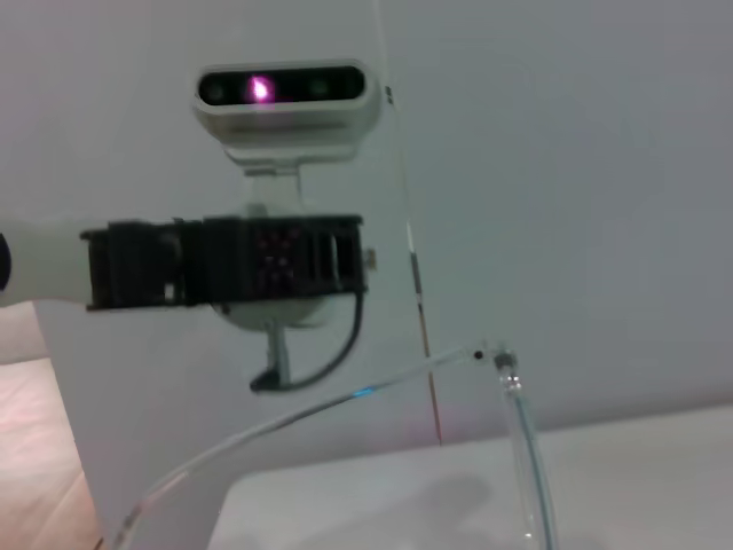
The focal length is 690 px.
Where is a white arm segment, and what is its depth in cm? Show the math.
Location: (49, 257)
Opposite edges: (51, 224), (51, 298)
Size in the image = 298 - 224 = 74 px
Real size ≈ 3.9 cm
Depth = focal length × real size / size in the image = 690 × 3.9 / 74 = 36.4 cm
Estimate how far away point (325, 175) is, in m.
0.68
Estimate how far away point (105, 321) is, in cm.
72.2
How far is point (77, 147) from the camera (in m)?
0.67
